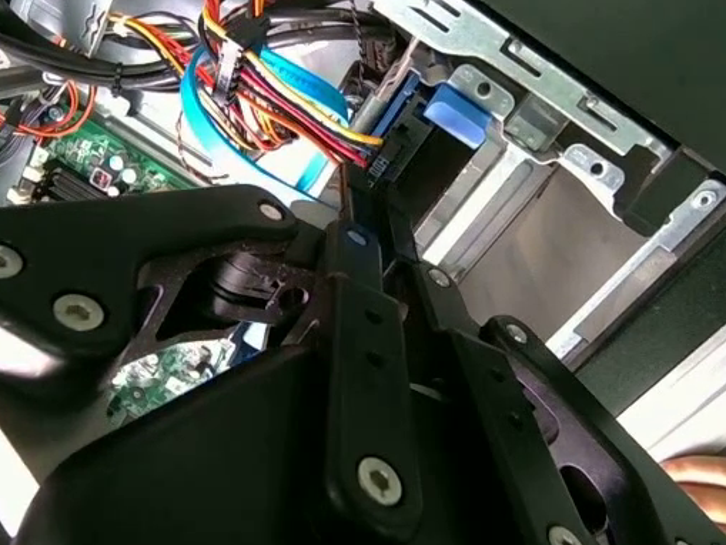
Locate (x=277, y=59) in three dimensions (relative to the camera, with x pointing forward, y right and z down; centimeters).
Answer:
(18.5, -2.9, -7.2)

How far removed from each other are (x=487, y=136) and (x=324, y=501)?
114mm

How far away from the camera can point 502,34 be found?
125 mm

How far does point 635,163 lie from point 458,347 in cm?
7.7

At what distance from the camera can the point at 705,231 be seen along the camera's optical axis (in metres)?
0.14

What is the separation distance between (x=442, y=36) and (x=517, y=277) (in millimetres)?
156

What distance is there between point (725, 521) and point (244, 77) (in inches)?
14.93

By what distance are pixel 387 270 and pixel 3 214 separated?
0.08 meters

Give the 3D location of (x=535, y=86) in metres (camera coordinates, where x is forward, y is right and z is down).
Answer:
(0.130, 0.040, -0.043)

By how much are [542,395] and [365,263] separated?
43 millimetres

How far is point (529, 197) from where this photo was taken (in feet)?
1.00

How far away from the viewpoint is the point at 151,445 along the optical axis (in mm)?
64

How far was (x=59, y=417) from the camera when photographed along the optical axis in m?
0.07

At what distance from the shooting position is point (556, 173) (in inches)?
11.21

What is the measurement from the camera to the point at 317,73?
287 mm

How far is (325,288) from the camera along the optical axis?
0.10 metres

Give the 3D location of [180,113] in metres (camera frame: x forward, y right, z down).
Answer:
(0.300, -0.100, -0.087)

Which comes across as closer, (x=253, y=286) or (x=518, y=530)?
(x=518, y=530)

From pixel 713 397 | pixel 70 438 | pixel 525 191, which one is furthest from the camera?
pixel 713 397

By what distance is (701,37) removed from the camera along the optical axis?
0.12 metres

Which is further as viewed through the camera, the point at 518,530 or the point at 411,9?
the point at 411,9

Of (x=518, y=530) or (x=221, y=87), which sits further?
(x=221, y=87)

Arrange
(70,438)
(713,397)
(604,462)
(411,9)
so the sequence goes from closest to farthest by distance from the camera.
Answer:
(70,438), (604,462), (411,9), (713,397)
